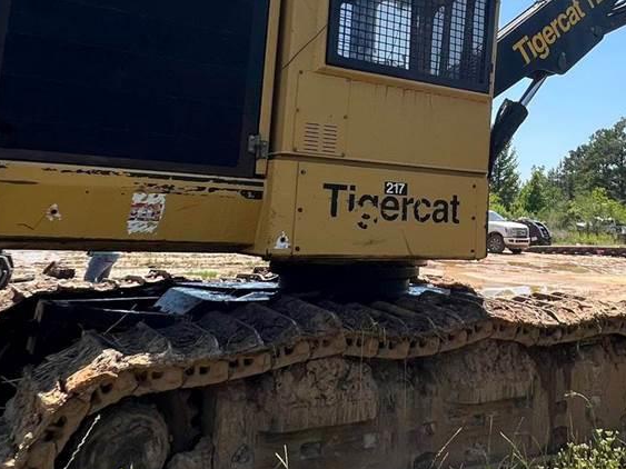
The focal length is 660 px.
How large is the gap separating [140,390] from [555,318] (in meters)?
2.50

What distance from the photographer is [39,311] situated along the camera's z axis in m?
4.33

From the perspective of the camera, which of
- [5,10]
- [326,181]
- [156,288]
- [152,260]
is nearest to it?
[5,10]

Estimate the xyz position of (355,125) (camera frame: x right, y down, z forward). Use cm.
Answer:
(23, -60, 356)

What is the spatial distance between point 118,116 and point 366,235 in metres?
1.42

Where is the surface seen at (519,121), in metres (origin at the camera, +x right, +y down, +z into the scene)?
(1.50, -0.82, 4.71)

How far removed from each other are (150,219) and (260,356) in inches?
34.3

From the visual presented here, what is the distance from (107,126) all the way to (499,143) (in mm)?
2847

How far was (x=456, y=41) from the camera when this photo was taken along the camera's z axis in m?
3.91

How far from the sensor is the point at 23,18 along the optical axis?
2976 mm

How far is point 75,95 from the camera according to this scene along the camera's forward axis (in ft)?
10.1

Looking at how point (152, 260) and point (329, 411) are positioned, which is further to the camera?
point (152, 260)

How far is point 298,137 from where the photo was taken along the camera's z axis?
11.2ft

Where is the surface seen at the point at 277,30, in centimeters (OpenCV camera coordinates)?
(-19, -109, 351)

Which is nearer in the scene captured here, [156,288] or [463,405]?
[463,405]

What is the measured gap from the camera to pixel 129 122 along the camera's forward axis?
10.5ft

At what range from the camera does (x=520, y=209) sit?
61208mm

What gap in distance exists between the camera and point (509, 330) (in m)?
3.81

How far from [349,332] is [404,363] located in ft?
1.84

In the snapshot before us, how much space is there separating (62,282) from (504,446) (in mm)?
3435

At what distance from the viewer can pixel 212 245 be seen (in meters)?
3.45

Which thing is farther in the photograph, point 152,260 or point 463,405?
point 152,260

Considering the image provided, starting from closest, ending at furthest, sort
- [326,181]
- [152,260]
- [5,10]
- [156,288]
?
[5,10] < [326,181] < [156,288] < [152,260]
